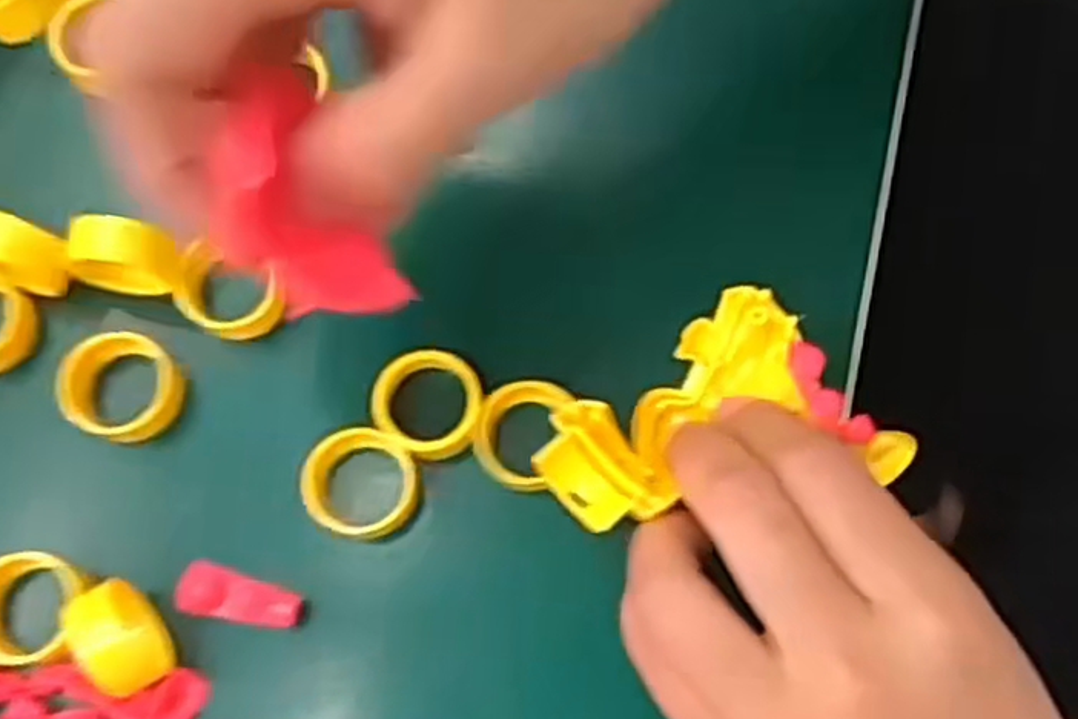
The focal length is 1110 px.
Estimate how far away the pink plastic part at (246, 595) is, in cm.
26.2
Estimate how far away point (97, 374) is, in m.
0.266
